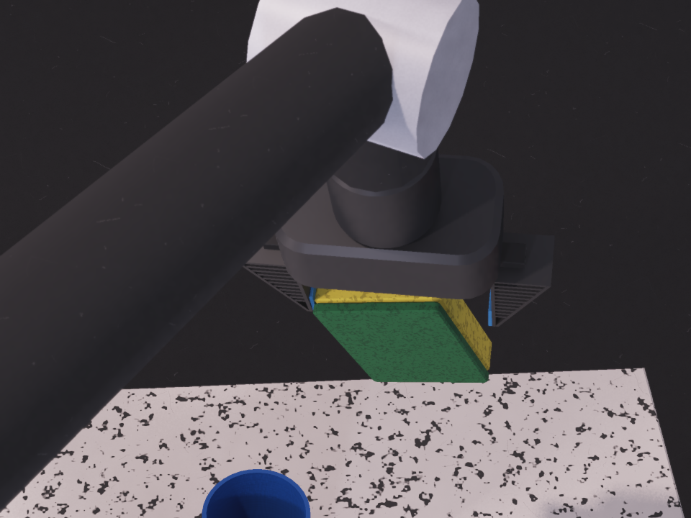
dist the point at column 340, row 327 to the sponge @ column 407, row 336 - 4 centimetres
depth at the sponge @ column 407, row 336 - 81 centimetres
the point at column 680, row 389 camera depth - 234 centimetres
the point at column 491, row 74 z distance from camera - 284 centimetres
the point at column 148, row 67 range from camera - 283 centimetres
more distant: the point at column 340, row 327 or the point at column 225, row 511 - the point at column 225, row 511
the point at column 300, row 311 observed depth - 243 centimetres
